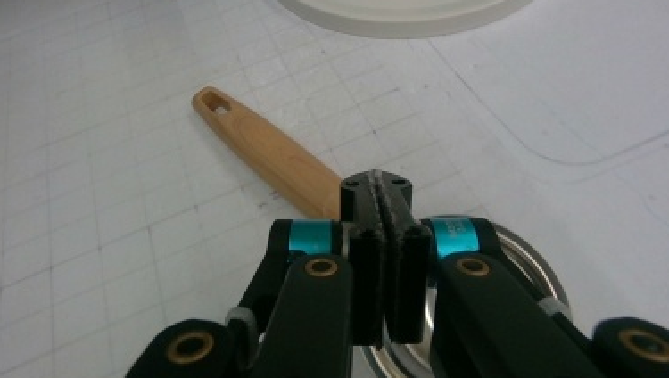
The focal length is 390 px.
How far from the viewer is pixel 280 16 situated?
247 mm

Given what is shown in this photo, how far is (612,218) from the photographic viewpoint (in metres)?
0.156

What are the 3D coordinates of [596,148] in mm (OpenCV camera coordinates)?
(117, -18, 173)

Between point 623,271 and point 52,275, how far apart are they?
0.240 m

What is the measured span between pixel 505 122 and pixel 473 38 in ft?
0.199

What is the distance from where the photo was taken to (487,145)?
0.593 feet

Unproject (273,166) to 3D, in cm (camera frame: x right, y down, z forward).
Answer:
(-2.6, -1.0, 16.8)

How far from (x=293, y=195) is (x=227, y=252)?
0.040 metres

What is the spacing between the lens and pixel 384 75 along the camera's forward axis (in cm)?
21.0

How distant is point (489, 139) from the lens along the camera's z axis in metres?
0.182

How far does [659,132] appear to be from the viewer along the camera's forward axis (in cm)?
17.3

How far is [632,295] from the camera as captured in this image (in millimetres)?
141

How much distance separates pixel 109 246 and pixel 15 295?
0.149 feet

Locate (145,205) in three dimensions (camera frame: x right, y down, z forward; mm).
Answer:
(-92, 8, 187)

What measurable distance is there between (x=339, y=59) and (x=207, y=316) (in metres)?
0.151

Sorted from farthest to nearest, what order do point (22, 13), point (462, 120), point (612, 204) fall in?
point (22, 13), point (462, 120), point (612, 204)

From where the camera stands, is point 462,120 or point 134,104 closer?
point 462,120

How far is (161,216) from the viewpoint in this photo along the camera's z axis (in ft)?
0.601

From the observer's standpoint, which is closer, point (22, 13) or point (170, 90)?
point (170, 90)

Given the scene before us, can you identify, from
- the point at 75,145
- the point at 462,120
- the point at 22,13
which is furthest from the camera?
the point at 22,13

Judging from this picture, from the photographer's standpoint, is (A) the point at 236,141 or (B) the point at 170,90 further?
(B) the point at 170,90

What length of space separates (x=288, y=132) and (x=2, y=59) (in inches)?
8.76

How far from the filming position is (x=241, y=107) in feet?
0.632
